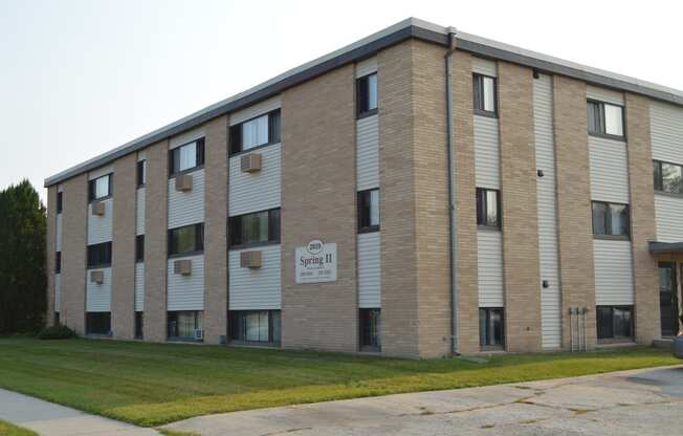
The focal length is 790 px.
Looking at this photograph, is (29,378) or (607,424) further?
(29,378)

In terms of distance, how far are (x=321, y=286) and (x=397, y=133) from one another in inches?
206

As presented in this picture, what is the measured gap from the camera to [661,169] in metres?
26.6

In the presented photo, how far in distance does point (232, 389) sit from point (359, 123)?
988 centimetres

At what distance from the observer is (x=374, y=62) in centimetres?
2191

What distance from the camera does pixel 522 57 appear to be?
74.9 feet

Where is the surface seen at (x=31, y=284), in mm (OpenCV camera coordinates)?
(-17168, 3689, 43938)

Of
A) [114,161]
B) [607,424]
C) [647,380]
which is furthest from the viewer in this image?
[114,161]

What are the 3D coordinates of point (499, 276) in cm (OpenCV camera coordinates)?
(429, 158, 2156)

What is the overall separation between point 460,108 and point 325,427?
12.3 meters

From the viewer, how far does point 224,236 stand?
28156 mm

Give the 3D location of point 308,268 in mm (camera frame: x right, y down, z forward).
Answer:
(-987, 1520, 23703)

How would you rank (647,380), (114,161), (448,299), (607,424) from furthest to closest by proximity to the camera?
(114,161)
(448,299)
(647,380)
(607,424)

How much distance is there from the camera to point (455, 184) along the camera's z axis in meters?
20.9

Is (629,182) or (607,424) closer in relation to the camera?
(607,424)

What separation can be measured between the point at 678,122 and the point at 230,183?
51.5ft

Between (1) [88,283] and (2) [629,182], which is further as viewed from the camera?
(1) [88,283]

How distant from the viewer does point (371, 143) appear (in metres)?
21.8

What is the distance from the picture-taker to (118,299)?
35594 mm

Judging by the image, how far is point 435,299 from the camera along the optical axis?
20094 millimetres

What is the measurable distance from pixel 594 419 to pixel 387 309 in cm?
949

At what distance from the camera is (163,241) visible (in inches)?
1271

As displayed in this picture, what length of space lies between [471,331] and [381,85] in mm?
7006
